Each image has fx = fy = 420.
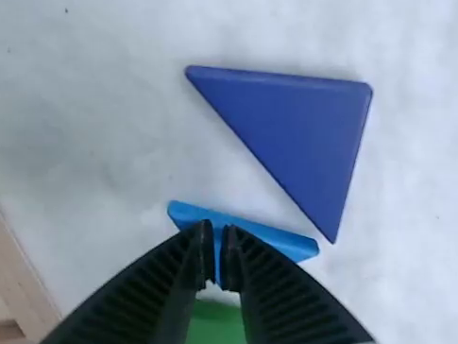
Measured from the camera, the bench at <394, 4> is 98 millimeters away.
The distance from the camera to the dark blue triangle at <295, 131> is 108 millimeters.
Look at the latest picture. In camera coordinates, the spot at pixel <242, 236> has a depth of 119 millimeters.
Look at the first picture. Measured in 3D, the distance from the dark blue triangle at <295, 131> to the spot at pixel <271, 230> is 36 millimeters.
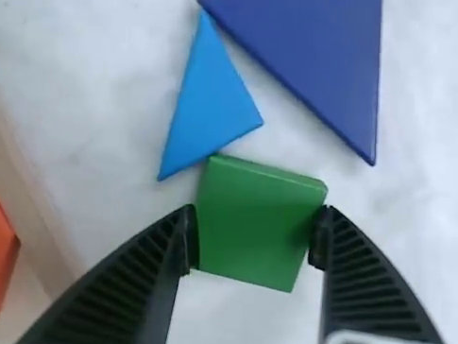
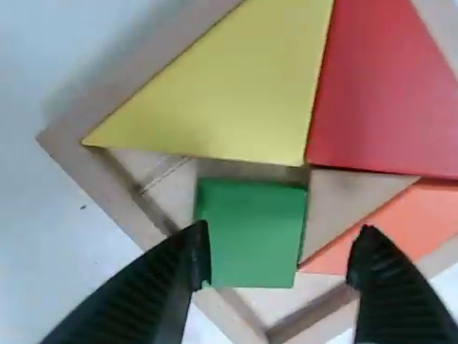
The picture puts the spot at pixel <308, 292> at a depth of 153 millimeters.
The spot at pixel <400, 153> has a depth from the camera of 130 millimeters.
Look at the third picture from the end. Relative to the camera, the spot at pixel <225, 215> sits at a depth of 129 millimeters.
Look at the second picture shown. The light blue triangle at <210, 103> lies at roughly 118 millimeters from the camera.
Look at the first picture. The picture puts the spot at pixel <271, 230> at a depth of 130 millimeters.
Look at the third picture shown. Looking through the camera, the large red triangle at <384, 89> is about 122 millimeters away.
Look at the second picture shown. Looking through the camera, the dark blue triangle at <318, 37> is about 112 millimeters away.
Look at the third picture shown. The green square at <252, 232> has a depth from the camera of 137 millimeters.
